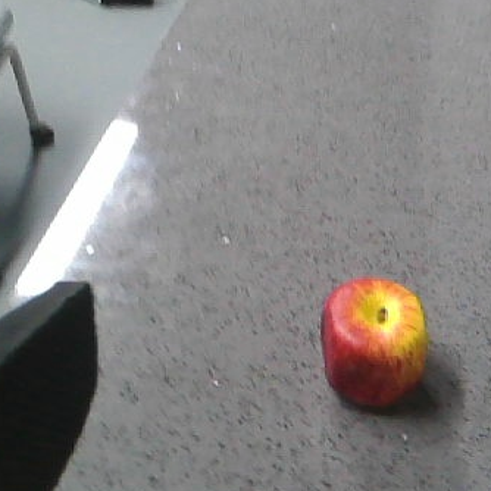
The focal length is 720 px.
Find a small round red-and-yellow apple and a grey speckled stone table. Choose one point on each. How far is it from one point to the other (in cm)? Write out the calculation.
Small round red-and-yellow apple: pixel (375, 341), depth: about 43.3 cm
Grey speckled stone table: pixel (402, 90), depth: about 78.7 cm
Offset across the image: about 18.7 cm
Depth offset = 78.7 - 43.3 = 35.4 cm
Straight-line distance = sqrt(offset across the image^2 + depth offset^2) = sqrt(18.7^2 + 35.4^2) = 40.0 cm
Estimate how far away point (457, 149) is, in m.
0.71
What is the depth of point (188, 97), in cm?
72.4
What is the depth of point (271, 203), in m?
0.61
